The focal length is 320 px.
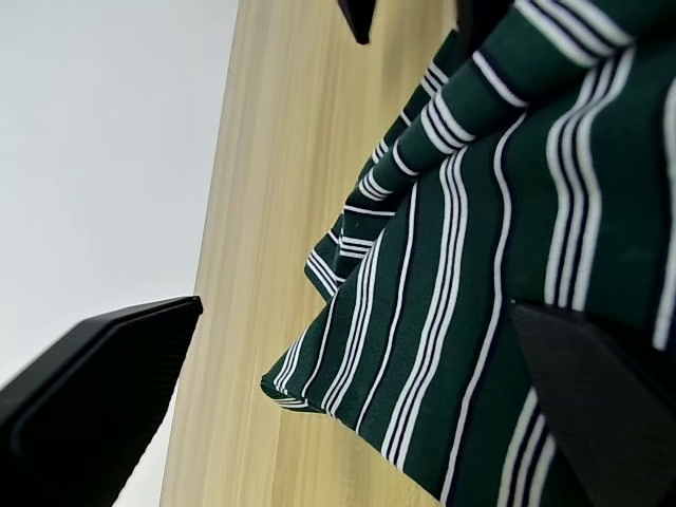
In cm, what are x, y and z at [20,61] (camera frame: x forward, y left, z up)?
(50.3, 52.6, 34.6)

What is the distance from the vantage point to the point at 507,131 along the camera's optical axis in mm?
108

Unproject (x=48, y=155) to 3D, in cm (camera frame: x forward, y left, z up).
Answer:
(52.4, 48.8, 19.5)

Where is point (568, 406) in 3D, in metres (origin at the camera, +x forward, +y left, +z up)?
(0.066, -0.047, -0.027)

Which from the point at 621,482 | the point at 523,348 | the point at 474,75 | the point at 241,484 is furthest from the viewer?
the point at 241,484

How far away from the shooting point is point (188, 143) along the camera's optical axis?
0.647 meters

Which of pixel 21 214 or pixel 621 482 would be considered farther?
pixel 21 214

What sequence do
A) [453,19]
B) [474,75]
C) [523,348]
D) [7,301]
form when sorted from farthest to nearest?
1. [7,301]
2. [453,19]
3. [474,75]
4. [523,348]

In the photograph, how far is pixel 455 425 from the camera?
112 mm

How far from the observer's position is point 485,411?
10.4 centimetres

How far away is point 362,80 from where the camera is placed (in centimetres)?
21.4

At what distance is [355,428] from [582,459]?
107mm

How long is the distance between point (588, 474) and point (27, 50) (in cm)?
82.9

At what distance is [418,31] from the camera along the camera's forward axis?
17.2 cm

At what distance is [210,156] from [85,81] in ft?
0.750

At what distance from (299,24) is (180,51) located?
0.456m

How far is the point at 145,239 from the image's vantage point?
1.961 ft

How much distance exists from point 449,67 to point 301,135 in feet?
0.572

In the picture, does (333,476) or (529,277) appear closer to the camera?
(529,277)

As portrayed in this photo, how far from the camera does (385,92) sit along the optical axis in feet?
0.624

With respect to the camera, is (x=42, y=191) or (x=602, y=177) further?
(x=42, y=191)

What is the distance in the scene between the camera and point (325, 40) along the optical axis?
273mm

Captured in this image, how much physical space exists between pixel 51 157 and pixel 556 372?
0.732 meters
